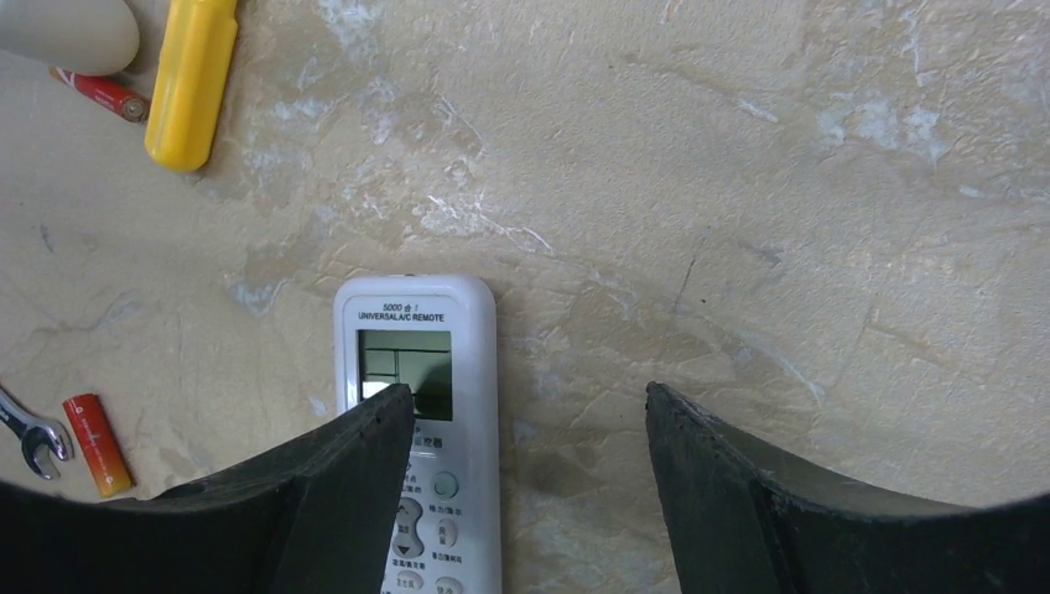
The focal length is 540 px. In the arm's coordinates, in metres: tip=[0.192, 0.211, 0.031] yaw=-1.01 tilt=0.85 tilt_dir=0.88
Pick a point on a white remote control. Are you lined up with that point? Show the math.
White remote control: at (414, 321)
Going straight down, the gripper lands at: (546, 389)
Error right in the image ≈ -0.033 m
Error up in the image ≈ 0.021 m
Image right, in the arm's axes = (cos(yaw), sin(yaw)) = (cos(-1.01), sin(-1.01)) = (0.532, -0.847)
Image up, in the arm's axes = (-sin(yaw), cos(yaw)) = (0.847, 0.532)
Move = error right * image right + error up * image up = -0.033 * (0.532, -0.847) + 0.021 * (0.847, 0.532) = (0.000, 0.039) m
Goal = tip + move = (0.192, 0.211) + (0.000, 0.039) = (0.192, 0.250) m
Distance to move = sqrt(0.000^2 + 0.039^2) = 0.039 m
Lined up (within 0.02 m)? 0.039 >= 0.02, so no
